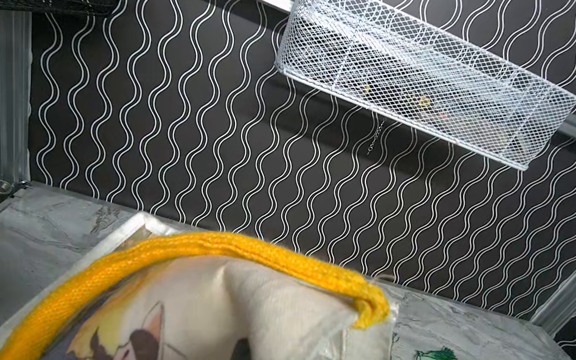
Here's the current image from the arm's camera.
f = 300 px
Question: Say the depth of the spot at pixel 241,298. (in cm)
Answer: 10.0 cm.

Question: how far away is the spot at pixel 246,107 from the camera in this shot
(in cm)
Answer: 49.0 cm.

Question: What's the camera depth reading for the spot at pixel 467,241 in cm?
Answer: 63.6 cm.

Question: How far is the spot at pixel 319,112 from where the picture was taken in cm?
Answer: 51.0 cm.

